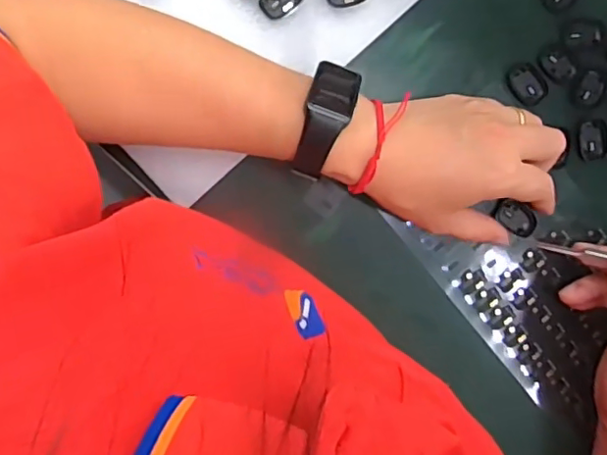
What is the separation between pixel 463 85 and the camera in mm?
357

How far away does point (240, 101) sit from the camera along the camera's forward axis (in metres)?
0.280

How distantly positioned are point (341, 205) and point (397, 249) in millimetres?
46

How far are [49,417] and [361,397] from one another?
0.335 feet

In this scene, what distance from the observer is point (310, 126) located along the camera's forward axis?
0.947ft

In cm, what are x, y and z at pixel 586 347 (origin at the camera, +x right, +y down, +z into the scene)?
(19.1, 8.0, 39.6)

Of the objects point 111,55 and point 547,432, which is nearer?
point 111,55

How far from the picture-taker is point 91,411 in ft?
0.501

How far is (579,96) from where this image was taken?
36.2cm

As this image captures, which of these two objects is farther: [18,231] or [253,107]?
[253,107]

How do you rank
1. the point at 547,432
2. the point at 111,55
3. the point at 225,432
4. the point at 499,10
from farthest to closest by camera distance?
the point at 547,432, the point at 499,10, the point at 111,55, the point at 225,432

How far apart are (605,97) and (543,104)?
0.138ft

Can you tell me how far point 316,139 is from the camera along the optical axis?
0.292 m

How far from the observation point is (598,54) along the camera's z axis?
35.8 centimetres

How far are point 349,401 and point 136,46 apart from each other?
18.6cm

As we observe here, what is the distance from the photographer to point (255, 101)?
0.925 feet

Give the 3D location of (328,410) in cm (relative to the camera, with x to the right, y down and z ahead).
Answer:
(0.8, 5.8, 19.3)

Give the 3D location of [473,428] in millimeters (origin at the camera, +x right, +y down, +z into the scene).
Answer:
(93, 108, 326)

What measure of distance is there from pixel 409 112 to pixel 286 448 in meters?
0.195

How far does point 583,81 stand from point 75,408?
0.347 m

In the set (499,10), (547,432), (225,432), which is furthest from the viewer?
(547,432)

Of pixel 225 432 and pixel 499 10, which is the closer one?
pixel 225 432

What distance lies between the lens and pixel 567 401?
40.0cm
